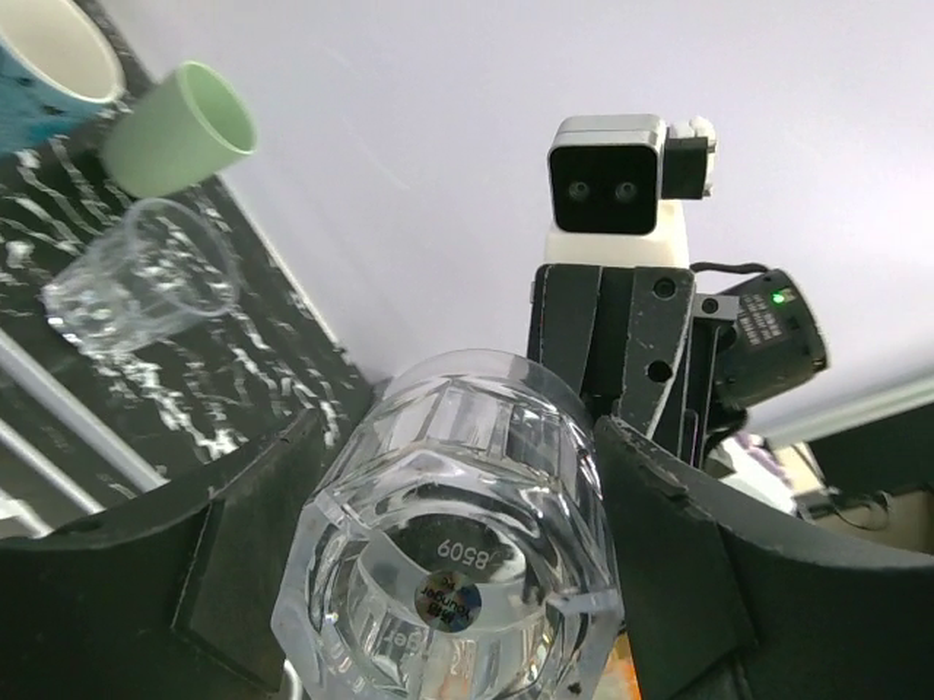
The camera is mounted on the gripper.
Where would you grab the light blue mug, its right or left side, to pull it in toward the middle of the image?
right
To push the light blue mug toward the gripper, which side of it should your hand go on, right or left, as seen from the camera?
left
